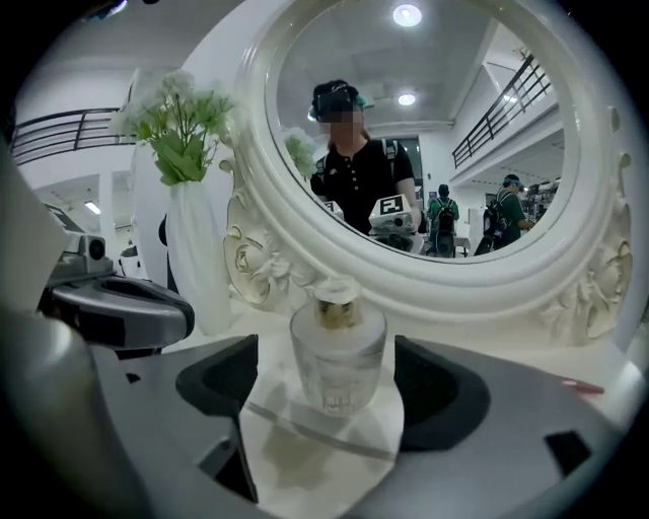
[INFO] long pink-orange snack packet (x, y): Not in the image
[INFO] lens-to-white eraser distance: Not visible
[INFO] can see the tall white vase: Yes
